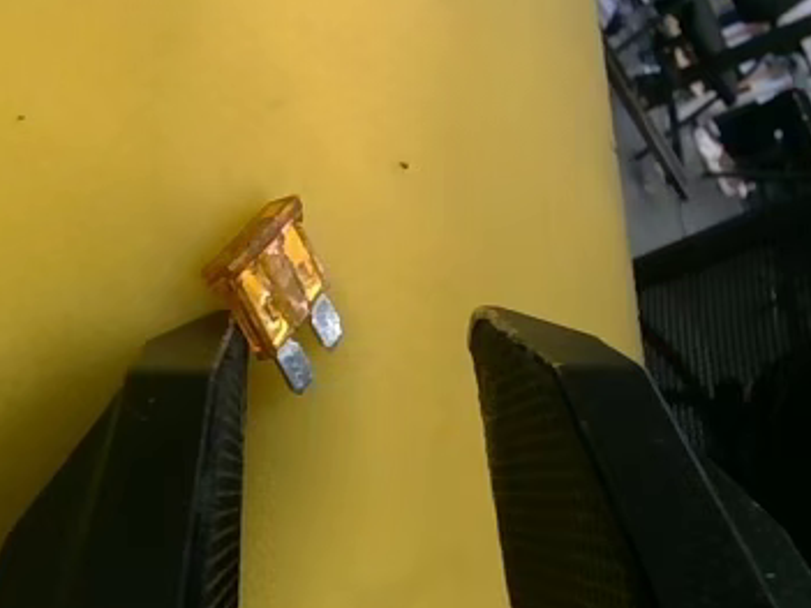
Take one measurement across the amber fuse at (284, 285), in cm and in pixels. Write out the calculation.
Physical size ≈ 1.7 cm
Endpoints: (245, 226), (325, 347)
Size in the image = √((325 - 245)² + (347 - 226)²) = 145 px
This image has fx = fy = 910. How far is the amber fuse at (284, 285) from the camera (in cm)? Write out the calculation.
Depth = focal length × physical size / size in the image = 910 × 1.7 / 145 = 10.7 cm
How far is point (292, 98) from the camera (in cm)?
12.1
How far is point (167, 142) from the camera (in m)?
0.101
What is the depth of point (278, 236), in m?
0.102
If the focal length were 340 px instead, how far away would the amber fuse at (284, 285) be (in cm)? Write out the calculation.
Depth = focal length × physical size / size in the image = 340 × 1.7 / 145 = 4.0 cm
